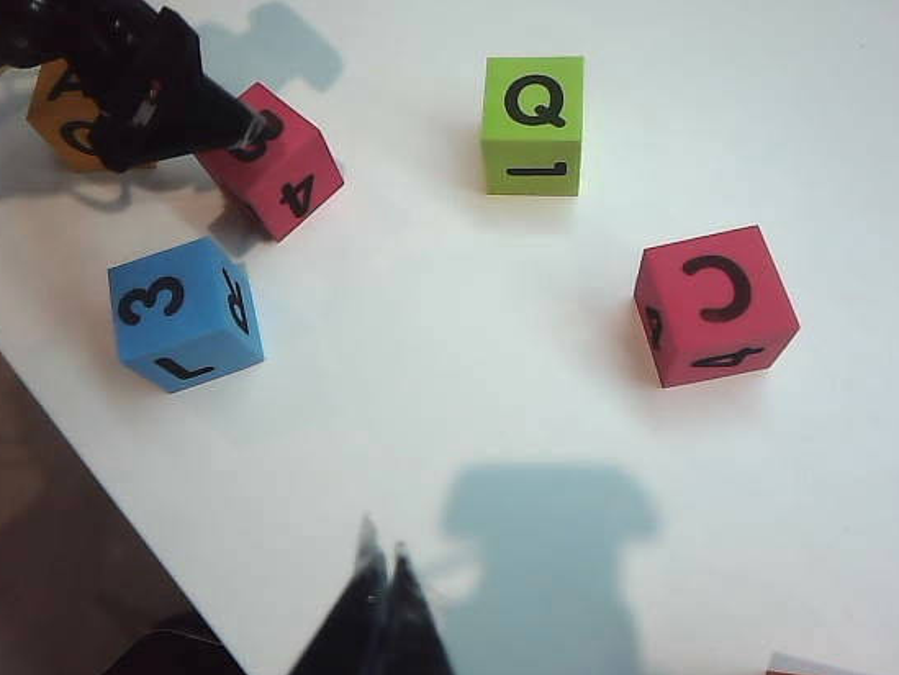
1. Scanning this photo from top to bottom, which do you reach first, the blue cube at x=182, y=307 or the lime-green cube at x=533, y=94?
The lime-green cube
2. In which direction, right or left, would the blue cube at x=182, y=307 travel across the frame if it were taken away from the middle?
Left
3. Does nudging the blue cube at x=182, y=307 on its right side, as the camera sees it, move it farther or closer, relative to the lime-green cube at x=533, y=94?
Farther
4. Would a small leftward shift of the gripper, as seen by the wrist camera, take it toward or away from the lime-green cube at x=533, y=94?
Away from
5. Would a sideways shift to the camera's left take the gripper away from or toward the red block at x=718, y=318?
Away from
